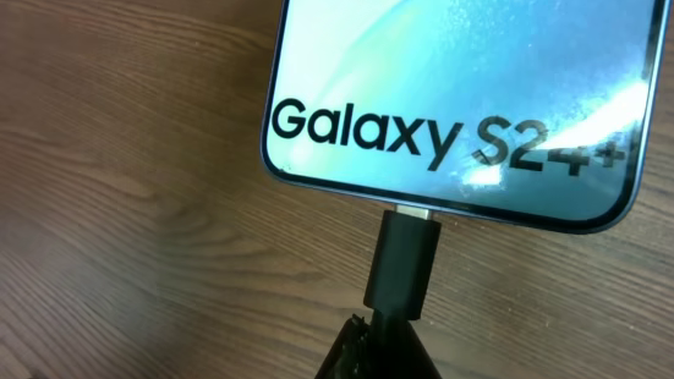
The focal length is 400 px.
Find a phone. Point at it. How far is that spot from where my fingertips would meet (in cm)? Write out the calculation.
Where the fingertips would meet: at (387, 339), depth ≈ 9.5 cm
Phone: at (460, 99), depth ≈ 7.8 cm
Forward = object depth − fingertip depth = 7.8 − 9.5 = -1.7 cm
Right of the fingertips ≈ 1.4 cm
Down from the fingertips ≈ -5.3 cm
Total distance = √(forward² + right² + down²) = √((-1.7)² + 1.4² + (-5.3)²) = 5.7 cm
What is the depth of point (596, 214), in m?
0.07
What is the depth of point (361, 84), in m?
0.08
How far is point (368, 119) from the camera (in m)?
0.08
